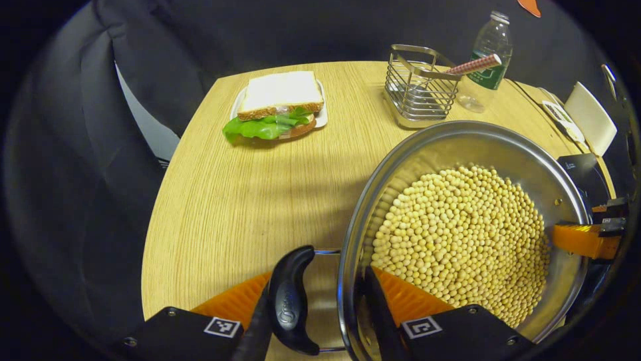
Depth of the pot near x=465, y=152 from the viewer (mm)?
Approximately 179 mm.
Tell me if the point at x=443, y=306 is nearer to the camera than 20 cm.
Yes
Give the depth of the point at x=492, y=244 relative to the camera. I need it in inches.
Approximately 5.9 in.
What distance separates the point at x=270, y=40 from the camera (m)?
The camera is 0.371 m from the point at x=270, y=40.
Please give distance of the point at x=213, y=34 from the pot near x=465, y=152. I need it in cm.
Close to 53.3 cm.
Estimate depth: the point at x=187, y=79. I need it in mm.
That's 433 mm.
